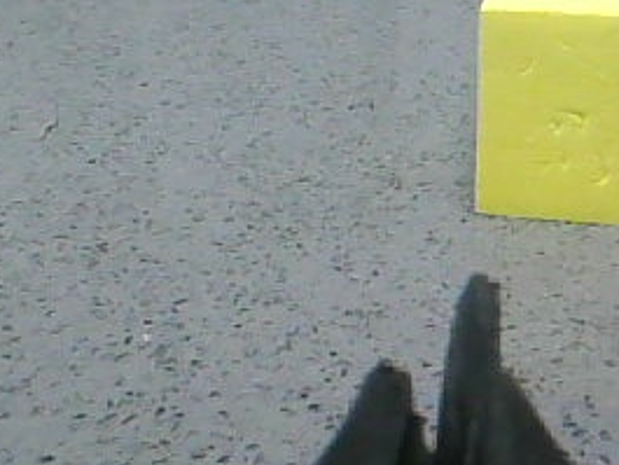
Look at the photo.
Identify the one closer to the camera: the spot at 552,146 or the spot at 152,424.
the spot at 152,424
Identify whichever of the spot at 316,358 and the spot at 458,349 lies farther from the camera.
the spot at 316,358
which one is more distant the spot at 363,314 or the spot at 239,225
the spot at 239,225
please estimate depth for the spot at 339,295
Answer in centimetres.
28.9 cm
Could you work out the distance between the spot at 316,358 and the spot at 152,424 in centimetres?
4.0 cm
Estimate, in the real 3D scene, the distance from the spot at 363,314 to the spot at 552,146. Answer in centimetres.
7.3 cm
